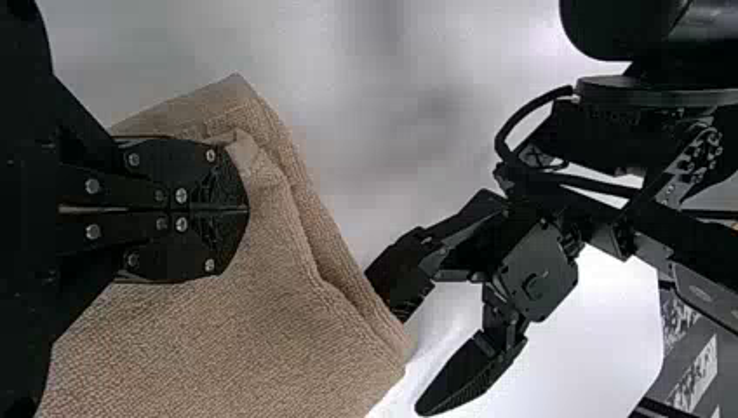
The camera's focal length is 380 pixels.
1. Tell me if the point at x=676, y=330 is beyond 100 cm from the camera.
yep
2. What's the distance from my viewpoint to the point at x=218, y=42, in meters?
Around 0.217 m.
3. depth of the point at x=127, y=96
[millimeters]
Depth: 192 mm.
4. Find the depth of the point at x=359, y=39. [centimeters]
About 27.1 cm.
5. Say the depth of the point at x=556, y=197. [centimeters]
Roughly 23.0 cm from the viewpoint.
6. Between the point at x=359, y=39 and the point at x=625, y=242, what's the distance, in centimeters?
Straight line: 21.5 cm.
